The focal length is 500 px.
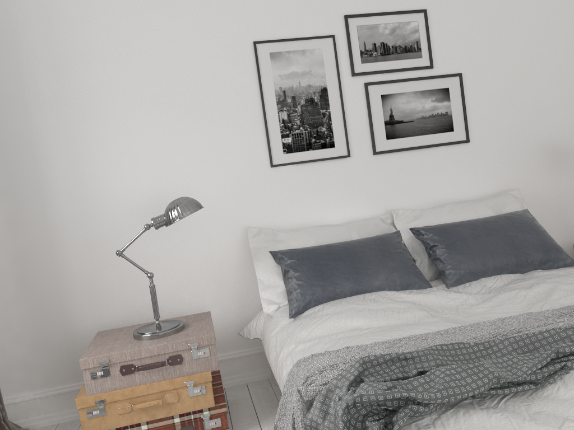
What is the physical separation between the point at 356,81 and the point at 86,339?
7.83 feet

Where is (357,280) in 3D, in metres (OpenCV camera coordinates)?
(0.38, 0.35, 2.67)

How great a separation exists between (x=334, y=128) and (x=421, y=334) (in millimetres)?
1690

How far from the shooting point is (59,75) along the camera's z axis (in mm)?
2966

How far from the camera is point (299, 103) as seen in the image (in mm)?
3252

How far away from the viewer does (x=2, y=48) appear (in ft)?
9.52

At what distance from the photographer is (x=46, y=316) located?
9.83ft

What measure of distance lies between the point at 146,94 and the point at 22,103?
71 centimetres

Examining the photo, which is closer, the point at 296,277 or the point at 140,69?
the point at 296,277

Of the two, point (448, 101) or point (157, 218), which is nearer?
point (157, 218)

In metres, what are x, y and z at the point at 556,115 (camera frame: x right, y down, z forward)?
(1.97, -0.73, 3.64)

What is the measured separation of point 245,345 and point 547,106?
108 inches

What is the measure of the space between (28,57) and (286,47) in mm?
1553

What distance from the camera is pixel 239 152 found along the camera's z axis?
319cm

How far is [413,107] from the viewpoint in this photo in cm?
341

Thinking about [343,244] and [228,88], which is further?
[228,88]

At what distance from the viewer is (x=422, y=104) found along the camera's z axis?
3425 mm

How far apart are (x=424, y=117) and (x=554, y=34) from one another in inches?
47.4

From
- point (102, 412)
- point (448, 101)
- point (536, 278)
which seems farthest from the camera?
point (448, 101)

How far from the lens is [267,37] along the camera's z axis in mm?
3206

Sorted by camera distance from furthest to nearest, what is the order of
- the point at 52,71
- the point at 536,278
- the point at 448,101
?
the point at 448,101 → the point at 52,71 → the point at 536,278

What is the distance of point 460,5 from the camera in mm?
3463

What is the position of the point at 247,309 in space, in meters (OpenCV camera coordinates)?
(-0.26, 0.62, 3.24)
